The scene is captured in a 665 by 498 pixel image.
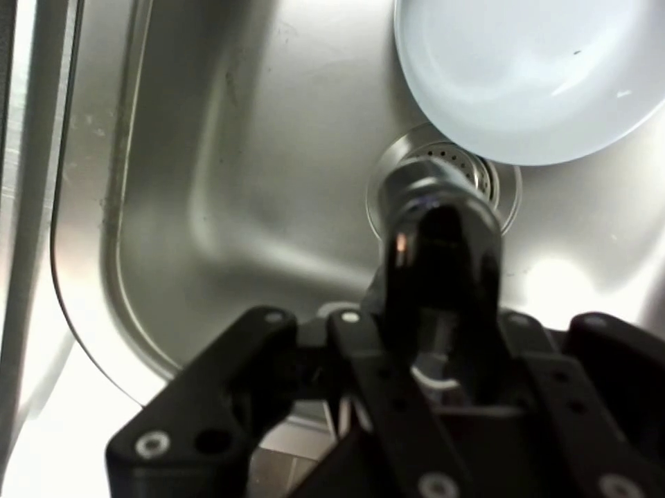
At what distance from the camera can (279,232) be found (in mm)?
410

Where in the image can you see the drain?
(461, 162)

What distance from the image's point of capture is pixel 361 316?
129 millimetres

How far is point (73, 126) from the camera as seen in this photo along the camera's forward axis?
230mm

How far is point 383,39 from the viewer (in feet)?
1.200

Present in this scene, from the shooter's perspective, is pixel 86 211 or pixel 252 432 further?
pixel 86 211

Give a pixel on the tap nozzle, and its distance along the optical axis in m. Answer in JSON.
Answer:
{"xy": [440, 241], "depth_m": 0.127}

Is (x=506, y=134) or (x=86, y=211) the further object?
(x=506, y=134)

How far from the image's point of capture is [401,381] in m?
0.097

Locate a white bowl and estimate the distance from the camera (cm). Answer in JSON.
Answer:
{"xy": [553, 75], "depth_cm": 37.0}

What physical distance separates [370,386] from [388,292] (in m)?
0.039

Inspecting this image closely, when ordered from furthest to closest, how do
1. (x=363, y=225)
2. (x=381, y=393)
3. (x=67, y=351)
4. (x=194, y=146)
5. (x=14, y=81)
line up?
(x=363, y=225) > (x=194, y=146) > (x=67, y=351) > (x=14, y=81) > (x=381, y=393)

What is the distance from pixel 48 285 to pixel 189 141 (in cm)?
13.5

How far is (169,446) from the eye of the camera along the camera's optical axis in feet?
0.272

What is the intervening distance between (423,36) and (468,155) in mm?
102

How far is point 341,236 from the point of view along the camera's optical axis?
42.2cm

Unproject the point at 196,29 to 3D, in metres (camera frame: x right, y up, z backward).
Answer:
(-0.085, 0.137, -0.312)

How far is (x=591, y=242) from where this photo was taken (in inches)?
17.36

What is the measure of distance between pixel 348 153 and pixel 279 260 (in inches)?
4.04

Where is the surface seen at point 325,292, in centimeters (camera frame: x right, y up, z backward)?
(-0.7, -3.7, -42.7)
